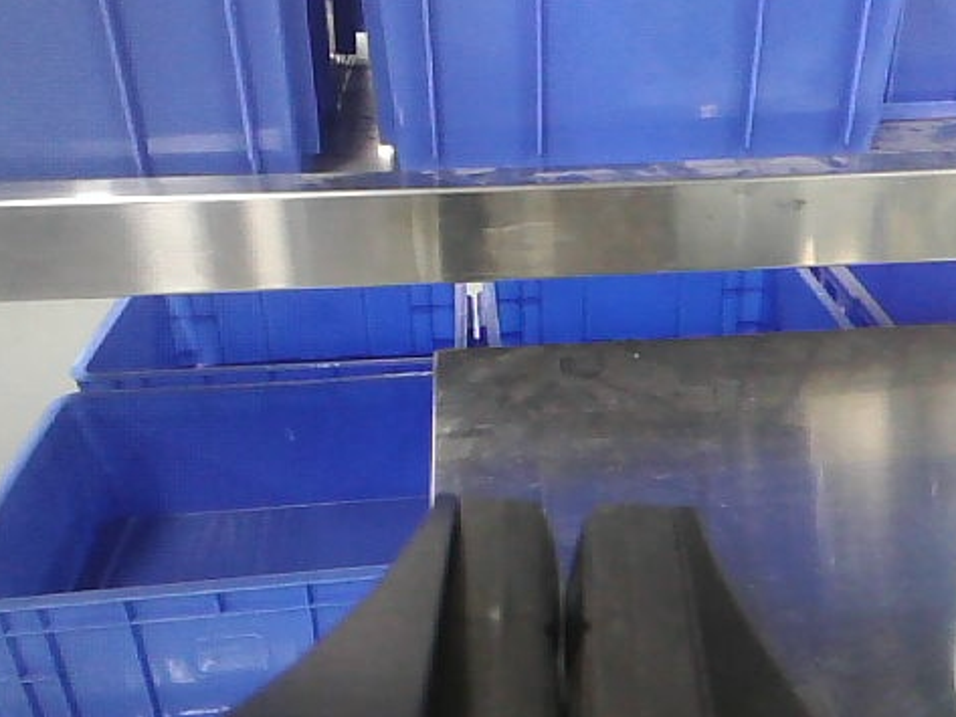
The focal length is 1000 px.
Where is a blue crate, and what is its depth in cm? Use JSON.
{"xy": [176, 538], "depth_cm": 114.0}
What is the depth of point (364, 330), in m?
1.443
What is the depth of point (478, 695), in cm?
8.6
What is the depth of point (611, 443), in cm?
52.6
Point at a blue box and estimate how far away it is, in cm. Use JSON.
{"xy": [540, 37], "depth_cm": 59.8}
